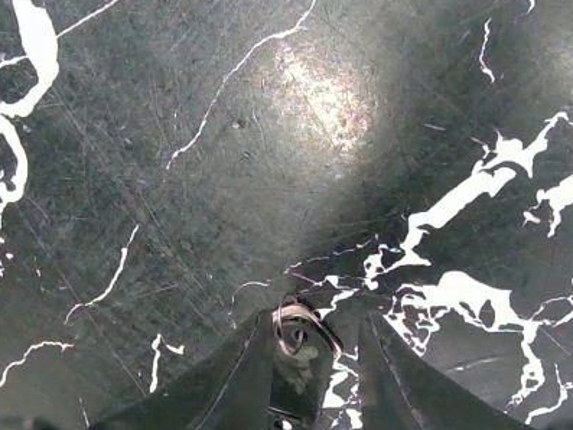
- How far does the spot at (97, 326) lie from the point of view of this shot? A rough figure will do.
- Roughly 20 cm.
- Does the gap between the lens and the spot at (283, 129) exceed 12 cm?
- Yes.
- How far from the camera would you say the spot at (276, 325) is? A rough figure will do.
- Roughly 17 cm.
